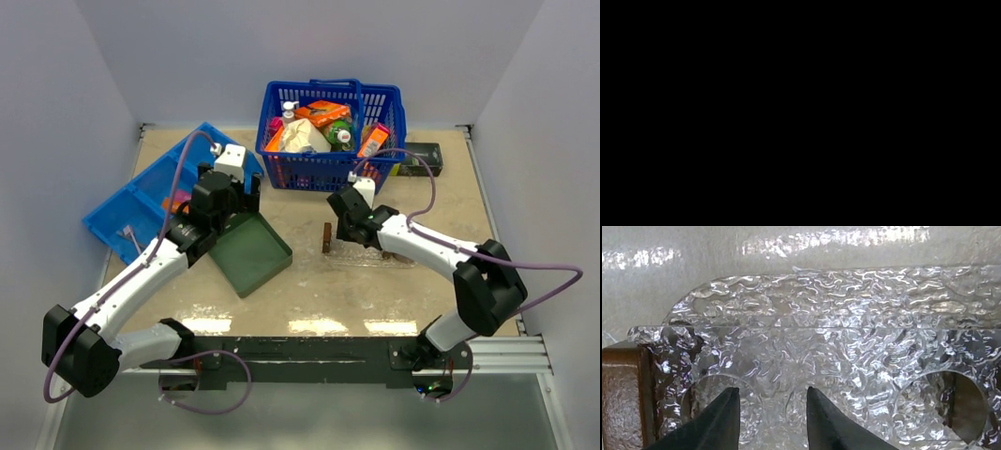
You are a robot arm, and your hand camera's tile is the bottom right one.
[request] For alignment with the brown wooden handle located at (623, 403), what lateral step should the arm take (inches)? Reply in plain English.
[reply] Measured sideways from the fingers, the position of the brown wooden handle located at (623, 403) is 2.3 in to the left.
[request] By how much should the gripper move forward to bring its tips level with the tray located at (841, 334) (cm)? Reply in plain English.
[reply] The approach depth from the fingertips to the tray located at (841, 334) is about 1.7 cm.
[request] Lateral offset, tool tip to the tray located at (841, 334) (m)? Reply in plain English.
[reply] Taken left-right from the claw, the tray located at (841, 334) is located 0.028 m to the right.
